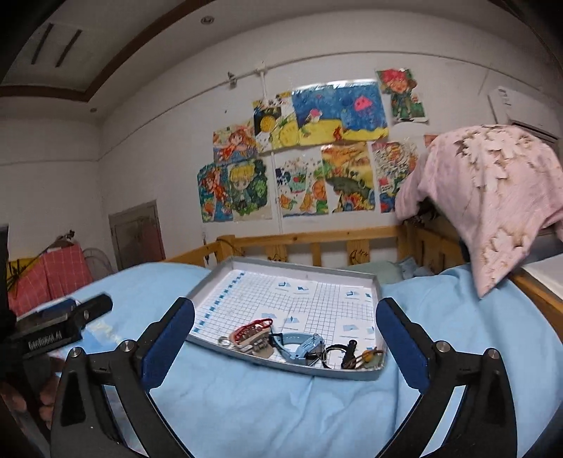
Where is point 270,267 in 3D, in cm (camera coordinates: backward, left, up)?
(-50.1, 2.9, -6.8)

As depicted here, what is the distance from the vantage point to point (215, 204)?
4.343ft

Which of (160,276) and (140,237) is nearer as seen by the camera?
(160,276)

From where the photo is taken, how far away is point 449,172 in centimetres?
39.7

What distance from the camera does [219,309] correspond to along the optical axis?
0.386 m

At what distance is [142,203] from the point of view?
155.5cm

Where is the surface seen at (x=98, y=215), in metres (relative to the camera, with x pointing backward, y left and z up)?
(-1.798, 2.111, 0.254)

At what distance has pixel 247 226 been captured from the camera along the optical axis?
1.285 m

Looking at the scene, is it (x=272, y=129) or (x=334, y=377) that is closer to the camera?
(x=334, y=377)

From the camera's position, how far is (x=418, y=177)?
23.72 inches

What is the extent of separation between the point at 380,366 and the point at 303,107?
1220 millimetres

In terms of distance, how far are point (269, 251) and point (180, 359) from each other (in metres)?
0.953

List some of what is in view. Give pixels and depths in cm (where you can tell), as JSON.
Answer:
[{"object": "pink floral cloth", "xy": [493, 197]}, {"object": "ring", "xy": [223, 341]}, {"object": "light blue watch", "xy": [303, 347], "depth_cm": 25.8}, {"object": "shallow grey tray", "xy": [373, 285], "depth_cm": 42.5}, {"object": "wooden rail", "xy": [317, 240], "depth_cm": 112.5}]

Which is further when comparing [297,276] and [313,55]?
[313,55]

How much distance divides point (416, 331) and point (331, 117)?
1.192 metres

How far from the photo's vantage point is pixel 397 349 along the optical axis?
0.077m

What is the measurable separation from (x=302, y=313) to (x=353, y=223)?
0.829 meters

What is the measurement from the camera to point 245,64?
108.6 centimetres
